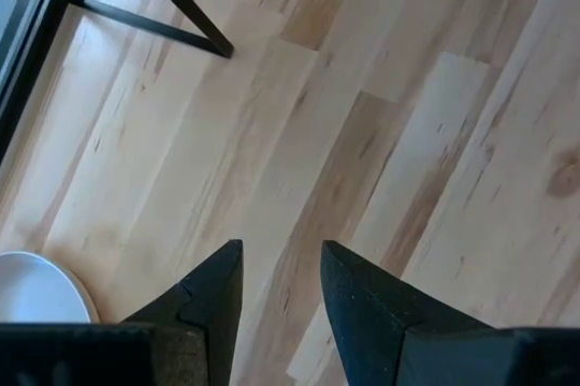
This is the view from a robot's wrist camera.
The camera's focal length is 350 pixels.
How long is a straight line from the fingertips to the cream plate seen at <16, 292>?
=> It measures 36.8 cm.
